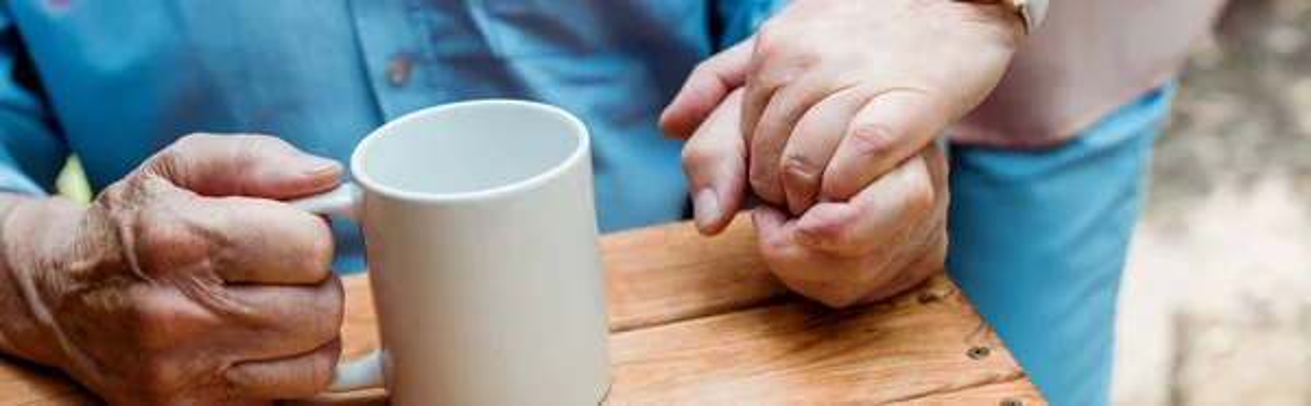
Out of the spot at (1087, 44) and the mug handle @ (374, 359), which is closer in?
The mug handle @ (374, 359)
i need the depth for the mug rim
Report lengths in cm.
~66.7cm
In terms of depth, which comes first from the camera: the spot at (754, 156) or the spot at (1060, 51)?
The spot at (754, 156)
please estimate depth for the spot at (42, 81)
Report lengths in cm.
~96.0cm
dist the spot at (754, 156) to the mug handle @ (374, 359)? Report lengths in cm.
~16.4cm
